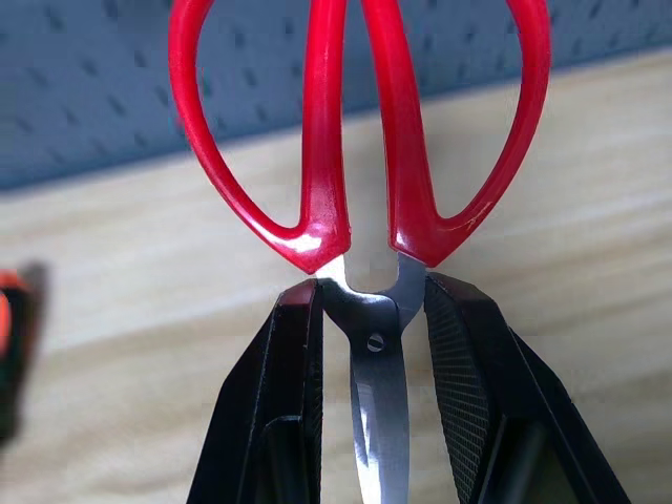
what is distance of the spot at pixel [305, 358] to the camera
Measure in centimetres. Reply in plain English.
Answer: Its depth is about 7.1 centimetres.
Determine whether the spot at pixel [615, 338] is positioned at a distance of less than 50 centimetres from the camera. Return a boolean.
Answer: true
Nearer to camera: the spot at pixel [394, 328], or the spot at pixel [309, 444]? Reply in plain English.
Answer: I'd say the spot at pixel [309, 444].
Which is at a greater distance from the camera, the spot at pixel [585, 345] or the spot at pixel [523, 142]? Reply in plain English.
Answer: The more distant is the spot at pixel [585, 345].
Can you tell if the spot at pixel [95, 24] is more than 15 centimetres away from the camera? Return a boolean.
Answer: true
